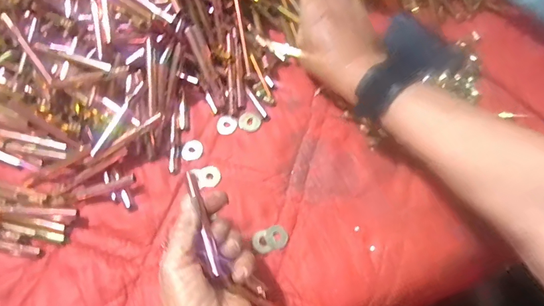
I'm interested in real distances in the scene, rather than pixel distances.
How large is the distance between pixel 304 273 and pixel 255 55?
0.245 metres

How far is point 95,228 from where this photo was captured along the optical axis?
0.381 m

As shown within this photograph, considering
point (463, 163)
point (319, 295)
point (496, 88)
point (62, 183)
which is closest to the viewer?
point (463, 163)

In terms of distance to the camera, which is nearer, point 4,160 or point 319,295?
point 319,295

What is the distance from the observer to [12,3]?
0.415 metres

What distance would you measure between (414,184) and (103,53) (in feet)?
1.127

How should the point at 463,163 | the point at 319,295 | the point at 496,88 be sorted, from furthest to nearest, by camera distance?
the point at 496,88, the point at 319,295, the point at 463,163

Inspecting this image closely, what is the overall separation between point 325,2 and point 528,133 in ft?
0.765

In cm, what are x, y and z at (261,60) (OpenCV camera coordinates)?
(-1.2, -10.7, 45.1)

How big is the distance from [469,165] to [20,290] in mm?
400

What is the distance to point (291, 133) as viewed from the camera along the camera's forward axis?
42.3cm

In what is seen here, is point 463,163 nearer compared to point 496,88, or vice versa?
point 463,163

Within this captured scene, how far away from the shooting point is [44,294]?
35.3 cm

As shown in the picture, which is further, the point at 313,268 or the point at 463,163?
the point at 313,268

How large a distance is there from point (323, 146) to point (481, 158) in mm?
161

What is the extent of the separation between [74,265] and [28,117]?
153 millimetres

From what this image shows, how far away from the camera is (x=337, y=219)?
1.249ft

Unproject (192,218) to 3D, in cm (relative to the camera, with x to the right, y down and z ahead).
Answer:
(-6.1, 5.1, 30.1)

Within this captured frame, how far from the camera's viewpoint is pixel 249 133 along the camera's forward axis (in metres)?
0.424

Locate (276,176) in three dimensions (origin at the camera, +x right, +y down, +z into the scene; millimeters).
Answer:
(5, 24, 401)

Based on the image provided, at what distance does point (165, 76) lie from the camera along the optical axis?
0.418 metres

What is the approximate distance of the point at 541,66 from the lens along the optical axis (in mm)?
451

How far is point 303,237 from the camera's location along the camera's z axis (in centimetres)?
37.2
